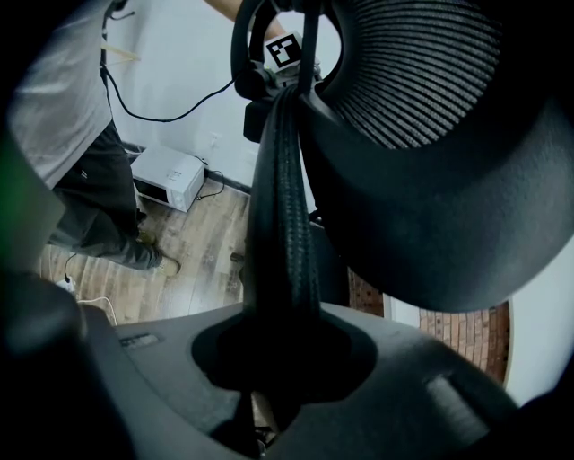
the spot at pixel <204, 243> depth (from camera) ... 96.1cm.
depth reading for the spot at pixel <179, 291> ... 74.9cm.
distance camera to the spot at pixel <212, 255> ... 96.4cm.
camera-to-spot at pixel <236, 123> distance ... 71.2cm.
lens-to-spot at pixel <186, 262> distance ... 83.8cm.
